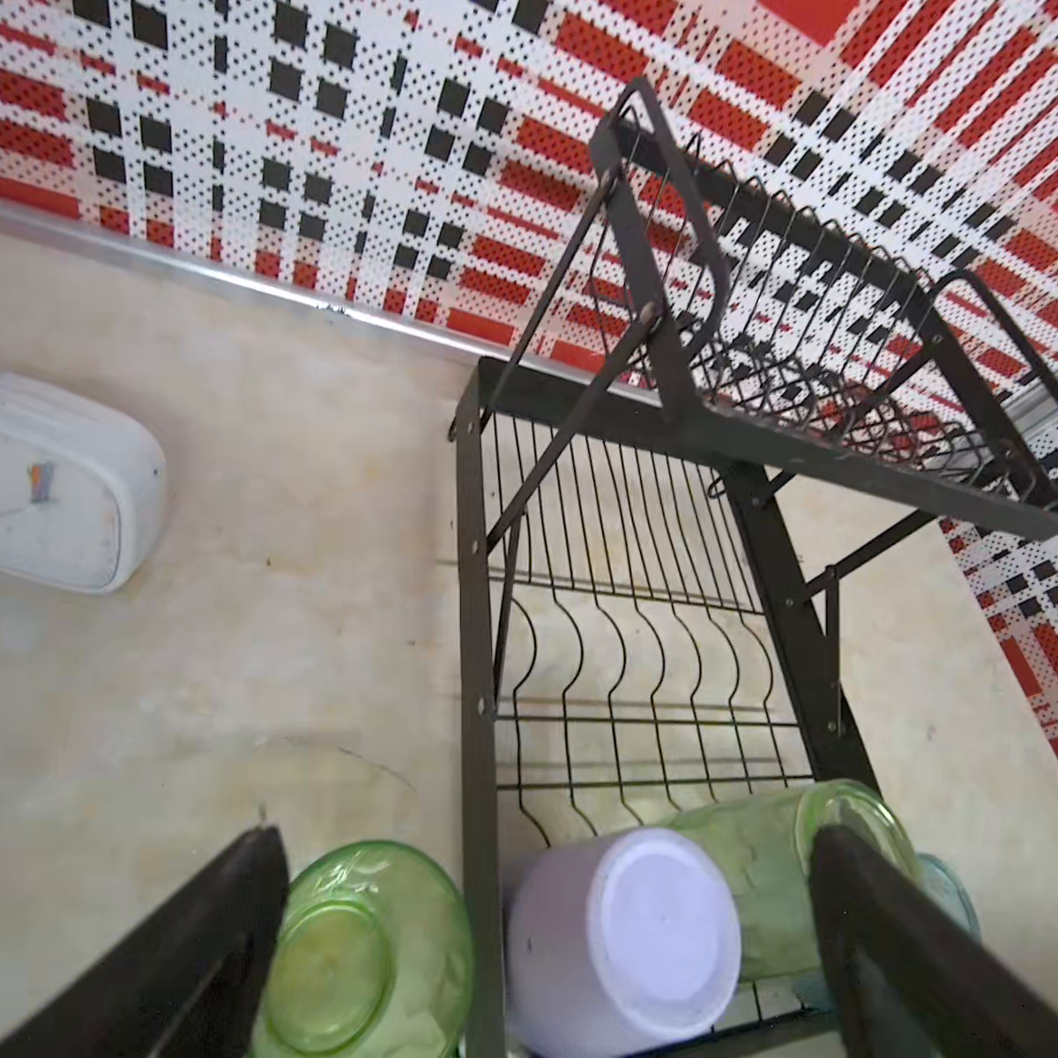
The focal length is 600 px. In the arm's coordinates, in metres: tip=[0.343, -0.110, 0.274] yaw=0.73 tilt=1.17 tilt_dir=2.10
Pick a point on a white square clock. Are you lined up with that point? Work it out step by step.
White square clock: pixel (37, 472)
Going straight down, the gripper lands at: (304, 971)
Gap right in the picture ≈ -0.168 m
Gap up in the picture ≈ 0.172 m
Picture right, in the arm's axes = (cos(yaw), sin(yaw)) = (cos(0.73), sin(0.73)) = (0.745, 0.667)
Picture up, in the arm's axes = (-sin(yaw), cos(yaw)) = (-0.667, 0.745)
Move = gap right * picture right + gap up * picture up = -0.168 * (0.745, 0.667) + 0.172 * (-0.667, 0.745) = (-0.240, 0.016) m
New position = tip + move = (0.343, -0.110) + (-0.240, 0.016) = (0.103, -0.094) m
Distance to move = sqrt((-0.240)^2 + 0.016^2) = 0.241 m
Lined up (within 0.02 m)? 0.241 >= 0.02, so no
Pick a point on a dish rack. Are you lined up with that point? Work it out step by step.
Dish rack: pixel (649, 651)
Going straight down, the gripper lands at: (304, 971)
Gap right in the picture ≈ 0.208 m
Gap up in the picture ≈ 0.189 m
Picture right, in the arm's axes = (cos(yaw), sin(yaw)) = (cos(0.73), sin(0.73)) = (0.745, 0.667)
Picture up, in the arm's axes = (-sin(yaw), cos(yaw)) = (-0.667, 0.745)
Move = gap right * picture right + gap up * picture up = 0.208 * (0.745, 0.667) + 0.189 * (-0.667, 0.745) = (0.029, 0.280) m
New position = tip + move = (0.343, -0.110) + (0.029, 0.280) = (0.372, 0.170) m
Distance to move = sqrt(0.029^2 + 0.280^2) = 0.281 m
Lined up (within 0.02 m)? 0.281 >= 0.02, so no
